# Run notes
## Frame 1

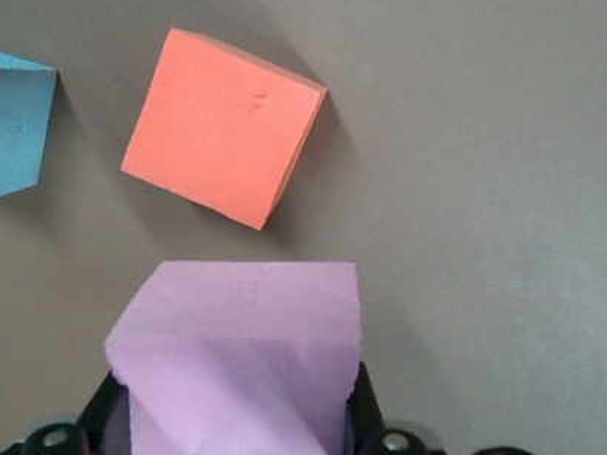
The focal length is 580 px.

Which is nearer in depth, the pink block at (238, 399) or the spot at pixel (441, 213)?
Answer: The pink block at (238, 399).
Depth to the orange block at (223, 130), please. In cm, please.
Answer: The orange block at (223, 130) sits about 21.8 cm away.
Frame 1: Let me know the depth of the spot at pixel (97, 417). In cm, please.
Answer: Roughly 12.8 cm from the viewpoint.
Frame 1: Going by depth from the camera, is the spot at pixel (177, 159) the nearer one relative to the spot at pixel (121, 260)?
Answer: Yes
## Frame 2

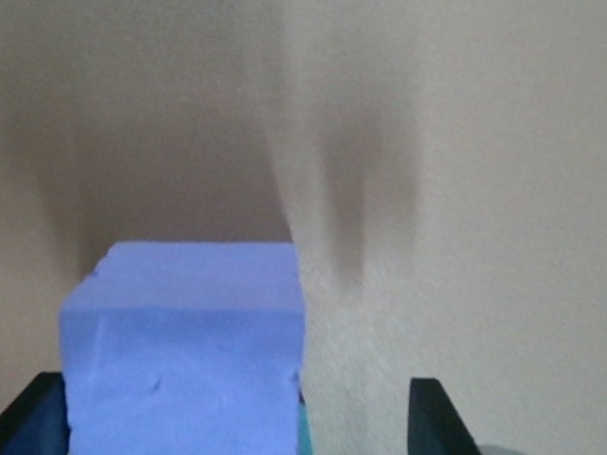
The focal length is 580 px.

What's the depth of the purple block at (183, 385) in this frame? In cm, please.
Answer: Around 13.3 cm.
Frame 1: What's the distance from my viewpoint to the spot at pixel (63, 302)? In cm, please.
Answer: Looks like 31.1 cm.
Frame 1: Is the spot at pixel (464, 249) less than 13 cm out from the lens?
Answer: No
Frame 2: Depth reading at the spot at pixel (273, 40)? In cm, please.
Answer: It's about 17.8 cm away.
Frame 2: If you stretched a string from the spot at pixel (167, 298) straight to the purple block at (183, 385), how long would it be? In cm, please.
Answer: Just about 2.0 cm.
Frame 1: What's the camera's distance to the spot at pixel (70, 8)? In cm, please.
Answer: I'd say 26.9 cm.
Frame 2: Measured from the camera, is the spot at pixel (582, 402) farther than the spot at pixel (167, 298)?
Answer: Yes
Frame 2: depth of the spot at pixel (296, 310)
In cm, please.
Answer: It's about 13.3 cm away.
